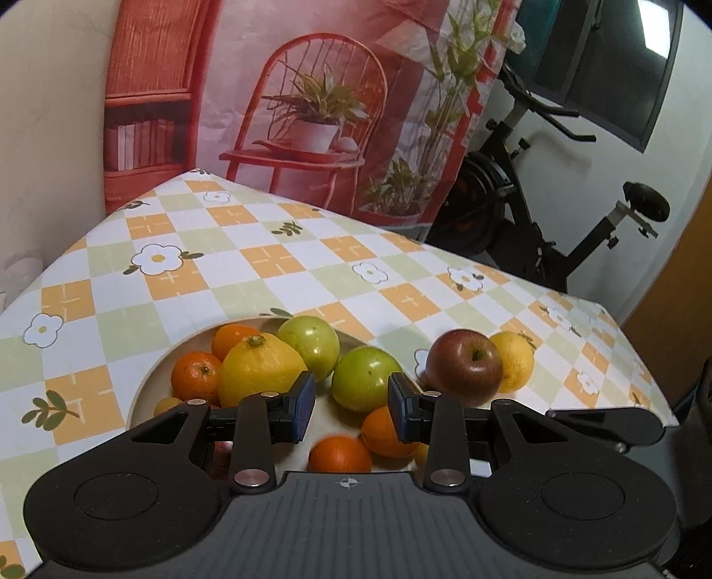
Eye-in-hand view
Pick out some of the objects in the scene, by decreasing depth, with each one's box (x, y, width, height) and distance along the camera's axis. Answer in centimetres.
- black exercise bike: [426, 64, 244, 228]; 128.3 cm
- yellow round fruit: [490, 331, 44, 63]; 26.4 cm
- red apple: [425, 329, 78, 78]; 23.4 cm
- round beige plate: [129, 317, 286, 163]; 21.7 cm
- green apple: [276, 316, 64, 65]; 21.3 cm
- orange fruit: [211, 324, 48, 37]; 20.7 cm
- green apple: [331, 345, 72, 67]; 20.5 cm
- orange fruit: [361, 406, 57, 52]; 19.0 cm
- orange fruit: [171, 351, 51, 54]; 17.8 cm
- yellow round fruit: [218, 334, 89, 74]; 16.1 cm

